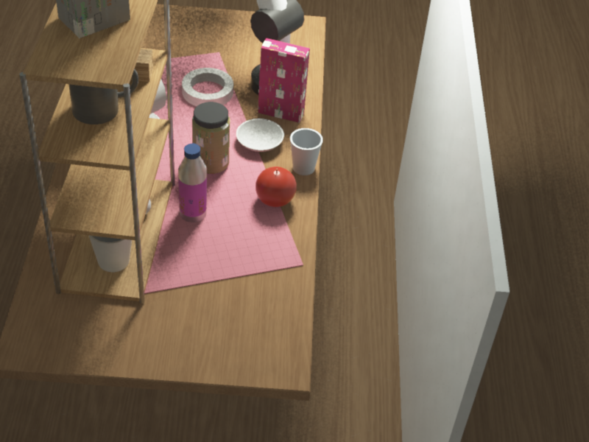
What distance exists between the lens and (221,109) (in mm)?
1958

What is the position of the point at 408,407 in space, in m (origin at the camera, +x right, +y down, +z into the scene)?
(0.259, 0.423, 2.262)

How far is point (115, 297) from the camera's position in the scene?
69.99 inches

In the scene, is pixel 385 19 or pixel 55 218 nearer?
pixel 55 218

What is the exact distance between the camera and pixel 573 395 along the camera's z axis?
2453mm

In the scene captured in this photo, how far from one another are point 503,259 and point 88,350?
0.713 m

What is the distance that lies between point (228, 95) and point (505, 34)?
1.666m

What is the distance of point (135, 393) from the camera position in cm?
238.1

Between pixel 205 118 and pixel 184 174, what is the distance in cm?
15.0

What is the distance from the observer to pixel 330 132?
3.098m

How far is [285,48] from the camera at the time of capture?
205.2 centimetres

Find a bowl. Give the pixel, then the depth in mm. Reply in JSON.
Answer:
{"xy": [260, 135], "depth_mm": 2111}

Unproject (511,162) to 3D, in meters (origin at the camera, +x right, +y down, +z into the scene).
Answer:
(0.663, -0.179, 3.050)

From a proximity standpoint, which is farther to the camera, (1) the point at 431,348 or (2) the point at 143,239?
(1) the point at 431,348

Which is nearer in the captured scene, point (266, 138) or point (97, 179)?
point (97, 179)

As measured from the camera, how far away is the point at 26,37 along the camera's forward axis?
3.346 metres

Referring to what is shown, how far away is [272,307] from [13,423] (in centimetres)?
85.2

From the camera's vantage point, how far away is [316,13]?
354.9 centimetres

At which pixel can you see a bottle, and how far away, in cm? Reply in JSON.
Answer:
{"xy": [192, 185], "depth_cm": 185.5}
